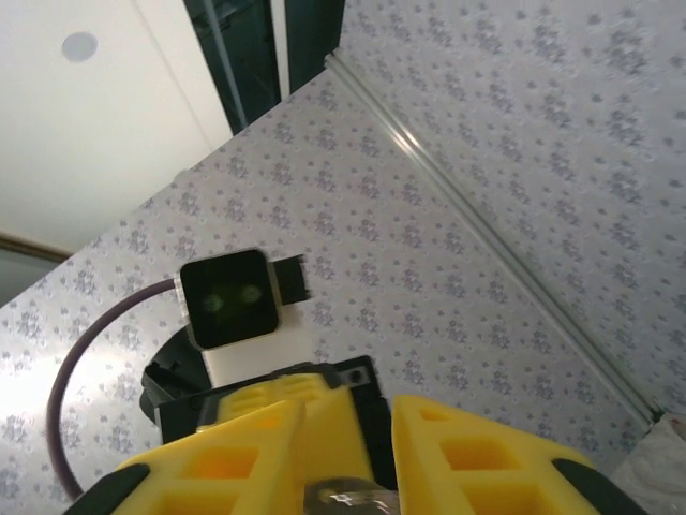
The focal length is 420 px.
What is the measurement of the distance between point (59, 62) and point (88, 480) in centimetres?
174.0

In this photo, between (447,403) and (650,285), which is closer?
(650,285)

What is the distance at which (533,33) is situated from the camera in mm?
486

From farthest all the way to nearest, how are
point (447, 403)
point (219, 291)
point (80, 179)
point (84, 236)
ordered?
point (84, 236) → point (80, 179) → point (447, 403) → point (219, 291)

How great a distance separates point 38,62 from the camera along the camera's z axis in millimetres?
1660

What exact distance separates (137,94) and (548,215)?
7.229 feet

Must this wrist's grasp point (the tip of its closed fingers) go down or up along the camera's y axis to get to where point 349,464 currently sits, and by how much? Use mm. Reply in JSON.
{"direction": "down", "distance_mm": 27}

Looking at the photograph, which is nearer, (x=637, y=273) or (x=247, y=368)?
(x=247, y=368)

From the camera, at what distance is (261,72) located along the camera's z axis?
10.562 ft

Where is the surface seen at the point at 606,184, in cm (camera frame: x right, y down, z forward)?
(34.4, -9.7, 54.6)

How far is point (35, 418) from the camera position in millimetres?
712

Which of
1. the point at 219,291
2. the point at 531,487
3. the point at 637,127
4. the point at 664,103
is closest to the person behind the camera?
the point at 531,487

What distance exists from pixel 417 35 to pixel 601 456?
0.837 m

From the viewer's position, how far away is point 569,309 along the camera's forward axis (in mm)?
809

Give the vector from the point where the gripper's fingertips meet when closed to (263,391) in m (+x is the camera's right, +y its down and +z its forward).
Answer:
(-0.033, 0.016, 0.070)

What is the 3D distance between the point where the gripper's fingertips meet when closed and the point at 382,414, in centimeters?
11.1

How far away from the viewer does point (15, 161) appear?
77.08 inches

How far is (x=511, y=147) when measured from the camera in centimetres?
64.3

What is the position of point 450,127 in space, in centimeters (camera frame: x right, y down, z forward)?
(18.7, -23.0, 73.4)

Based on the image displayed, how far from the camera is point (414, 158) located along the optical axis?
0.852 metres

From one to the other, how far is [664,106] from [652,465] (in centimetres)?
59.7

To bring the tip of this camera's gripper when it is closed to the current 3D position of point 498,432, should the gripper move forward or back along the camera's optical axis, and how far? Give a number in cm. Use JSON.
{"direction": "back", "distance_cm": 2.1}

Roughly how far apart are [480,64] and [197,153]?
9.216 ft

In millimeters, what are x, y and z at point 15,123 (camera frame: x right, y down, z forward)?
(-1430, -583, 1802)

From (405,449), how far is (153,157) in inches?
116.78

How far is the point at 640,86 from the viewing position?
43.0 cm

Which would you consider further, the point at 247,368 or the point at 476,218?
the point at 476,218
